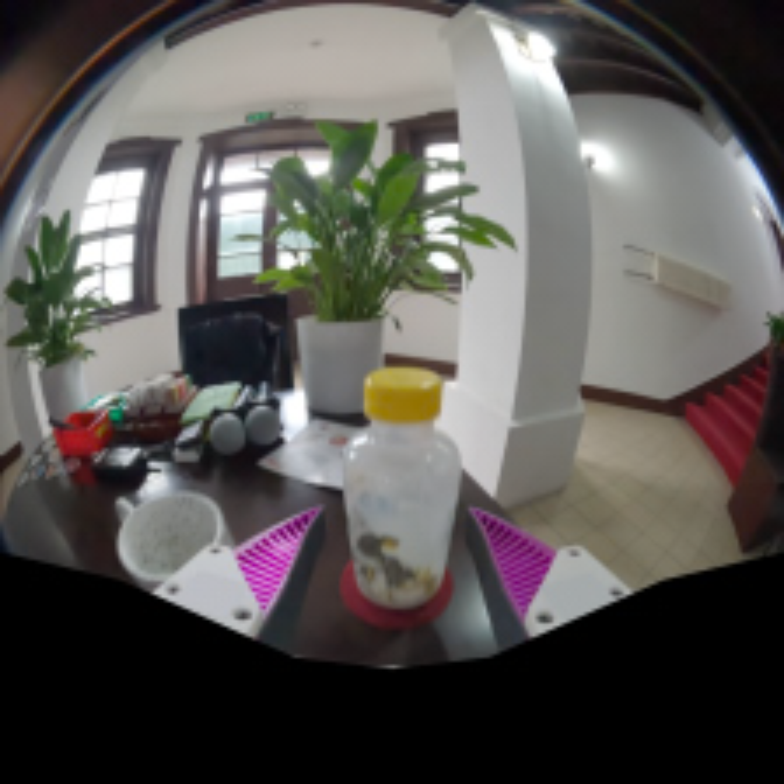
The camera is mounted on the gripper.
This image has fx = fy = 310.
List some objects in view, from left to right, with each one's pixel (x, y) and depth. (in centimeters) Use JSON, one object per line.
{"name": "white paper sheet", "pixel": [313, 456], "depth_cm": 38.6}
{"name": "red round coaster", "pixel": [355, 600], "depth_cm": 18.9}
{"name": "potted green plant", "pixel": [358, 232], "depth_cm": 47.1}
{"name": "clear bottle yellow lid", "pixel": [390, 393], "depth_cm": 13.7}

